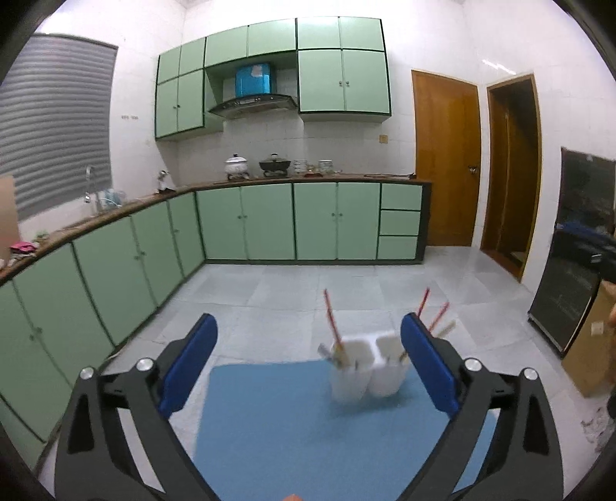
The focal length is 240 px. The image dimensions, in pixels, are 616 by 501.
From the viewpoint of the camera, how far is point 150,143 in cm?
186.0

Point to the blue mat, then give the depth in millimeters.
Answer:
(289, 432), 339 millimeters

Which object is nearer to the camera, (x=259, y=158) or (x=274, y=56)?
(x=274, y=56)

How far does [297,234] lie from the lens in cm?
209.4

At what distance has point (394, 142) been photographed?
86.03 inches

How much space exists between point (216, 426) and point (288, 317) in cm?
114.5

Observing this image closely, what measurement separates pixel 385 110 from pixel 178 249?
212.5cm

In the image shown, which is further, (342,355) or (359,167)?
(359,167)

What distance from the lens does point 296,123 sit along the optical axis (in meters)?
2.20

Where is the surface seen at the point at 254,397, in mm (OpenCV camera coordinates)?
(-113, 296, 414)

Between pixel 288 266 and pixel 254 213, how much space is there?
0.57 meters

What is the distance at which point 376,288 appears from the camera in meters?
1.76

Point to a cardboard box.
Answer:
(593, 347)

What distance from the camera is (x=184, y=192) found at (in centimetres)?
185.0

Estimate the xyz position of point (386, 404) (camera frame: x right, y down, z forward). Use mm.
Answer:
(154, 300, 384)

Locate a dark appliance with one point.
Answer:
(574, 246)

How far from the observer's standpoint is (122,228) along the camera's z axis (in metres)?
1.13

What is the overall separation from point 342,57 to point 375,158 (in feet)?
3.63

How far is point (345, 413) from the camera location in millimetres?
375

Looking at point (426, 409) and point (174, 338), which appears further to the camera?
point (174, 338)
